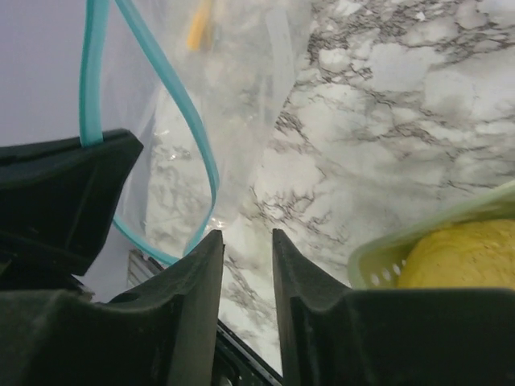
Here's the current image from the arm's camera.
**How far is the fingertip position from the food near x=471, y=253? A rough figure will do.**
about 130 millimetres

**What's the sideways correction so the jaws line up with the basket near x=376, y=264? A rough figure will do.**
right: 87 millimetres

**How far does the camera sit from the yellow slider near x=201, y=23? A rough figure will do.**
about 473 millimetres

**How much further along its pointing direction must the tool tip go to reach the level of the basket near x=376, y=264? A rough figure will do.**
about 22 millimetres

**The yellow slider near x=201, y=23 left of the gripper?**
yep

